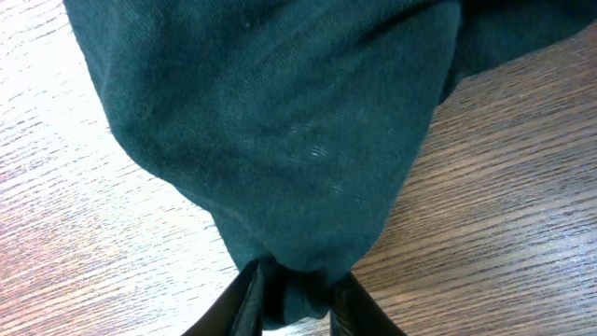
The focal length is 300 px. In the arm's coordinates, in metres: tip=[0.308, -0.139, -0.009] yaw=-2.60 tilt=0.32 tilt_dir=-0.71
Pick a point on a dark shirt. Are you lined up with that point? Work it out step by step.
Dark shirt: pixel (281, 140)
Going straight down, the gripper lands at: (295, 275)
Offset right in the image ≈ -0.003 m
Offset up in the image ≈ 0.044 m
Image right, in the arm's axes = (cos(yaw), sin(yaw)) = (cos(-2.60), sin(-2.60)) = (-0.857, -0.516)
Image up, in the arm's axes = (-sin(yaw), cos(yaw)) = (0.516, -0.857)
Move = offset right * image right + offset up * image up = -0.003 * (-0.857, -0.516) + 0.044 * (0.516, -0.857) = (0.025, -0.036) m
Goal = tip + move = (0.308, -0.139) + (0.025, -0.036) = (0.333, -0.175) m
Length of the move = sqrt(0.025^2 + (-0.036)^2) = 0.044 m
Lined up (within 0.02 m)? 0.044 >= 0.02, so no
